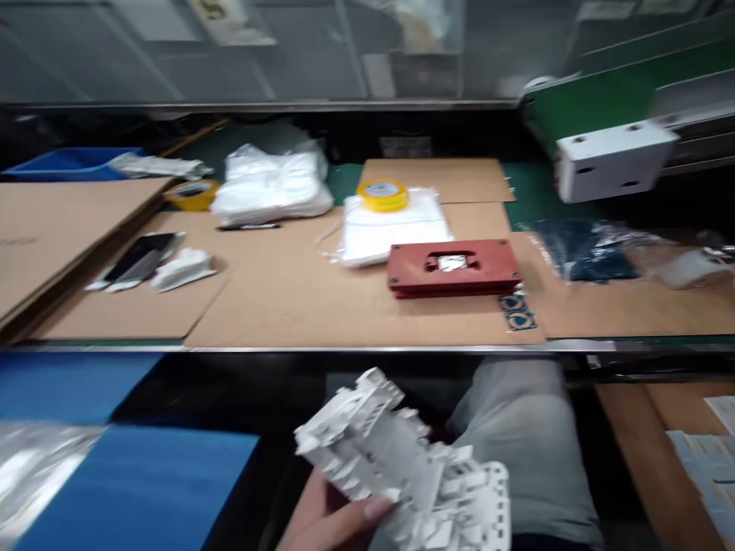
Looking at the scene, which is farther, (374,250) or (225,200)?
(225,200)

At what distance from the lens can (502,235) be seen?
458 mm

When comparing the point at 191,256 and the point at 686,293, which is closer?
the point at 686,293

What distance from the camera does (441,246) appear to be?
0.401 metres

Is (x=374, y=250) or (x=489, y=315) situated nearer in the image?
(x=489, y=315)

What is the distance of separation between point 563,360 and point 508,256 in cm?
81.7

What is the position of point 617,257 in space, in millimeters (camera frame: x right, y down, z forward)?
(452, -44, 340)

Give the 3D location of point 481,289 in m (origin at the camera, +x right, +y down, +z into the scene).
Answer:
(0.173, 0.028, 0.352)

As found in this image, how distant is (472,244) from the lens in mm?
388

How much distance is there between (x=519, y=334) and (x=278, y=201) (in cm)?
59.0

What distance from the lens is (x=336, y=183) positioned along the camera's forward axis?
715 millimetres

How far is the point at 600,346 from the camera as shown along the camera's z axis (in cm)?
27.7

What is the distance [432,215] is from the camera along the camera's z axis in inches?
21.38

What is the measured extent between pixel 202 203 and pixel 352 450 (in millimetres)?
792

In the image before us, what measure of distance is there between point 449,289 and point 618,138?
0.324 meters

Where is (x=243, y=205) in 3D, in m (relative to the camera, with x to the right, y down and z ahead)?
(-0.245, -0.196, 0.622)

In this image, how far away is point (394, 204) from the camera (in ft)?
1.907

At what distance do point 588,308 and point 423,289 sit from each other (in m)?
0.273

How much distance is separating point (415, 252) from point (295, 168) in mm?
453

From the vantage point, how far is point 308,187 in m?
0.608

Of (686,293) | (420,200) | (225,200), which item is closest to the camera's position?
(686,293)

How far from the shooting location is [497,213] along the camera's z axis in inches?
19.82

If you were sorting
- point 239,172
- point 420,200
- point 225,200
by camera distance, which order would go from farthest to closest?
point 239,172, point 225,200, point 420,200
